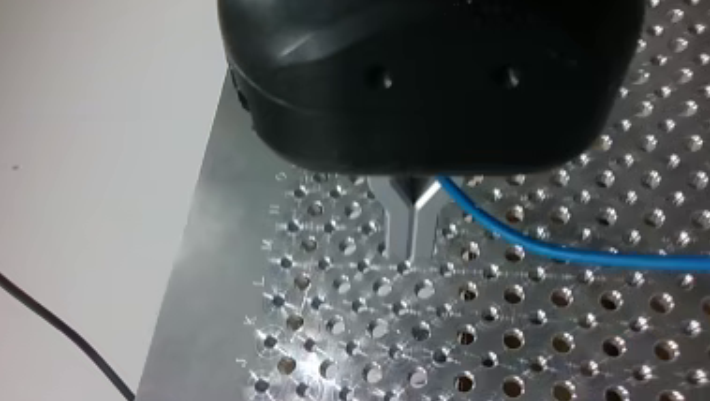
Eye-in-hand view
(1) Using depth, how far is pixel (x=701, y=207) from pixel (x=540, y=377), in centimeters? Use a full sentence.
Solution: A straight line from pixel (x=701, y=207) to pixel (x=540, y=377) would be 10.7 cm long.
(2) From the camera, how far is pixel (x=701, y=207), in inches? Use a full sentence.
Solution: The distance from the camera to pixel (x=701, y=207) is 10.0 in.
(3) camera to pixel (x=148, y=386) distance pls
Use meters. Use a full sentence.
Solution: Pixel (x=148, y=386) lies at roughly 0.271 m from the camera.
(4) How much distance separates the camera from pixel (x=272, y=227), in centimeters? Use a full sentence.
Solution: The z-distance from the camera to pixel (x=272, y=227) is 29.6 cm.
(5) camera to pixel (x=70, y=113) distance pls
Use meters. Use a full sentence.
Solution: Looking through the camera, pixel (x=70, y=113) is about 0.366 m away.
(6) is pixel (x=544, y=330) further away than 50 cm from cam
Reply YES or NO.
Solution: NO
